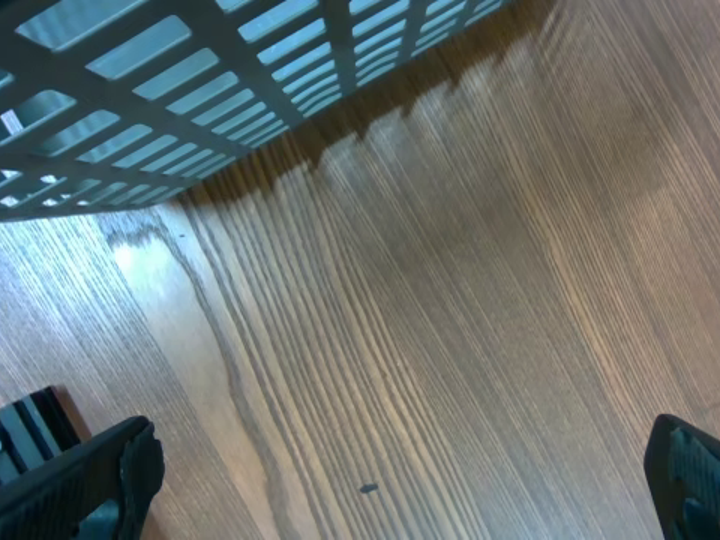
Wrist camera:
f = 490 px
- Which side of the fingers is the light grey slatted basket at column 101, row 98 on, and how far over?
- Approximately 9 cm to the left.
- Along the gripper's pointing direction, how far is the fingertip plane from the light grey slatted basket?
- Still 7 cm.
- Vertical offset of the light grey slatted basket w.r.t. gripper axis, tool frame.
- A correction of 6 cm up.
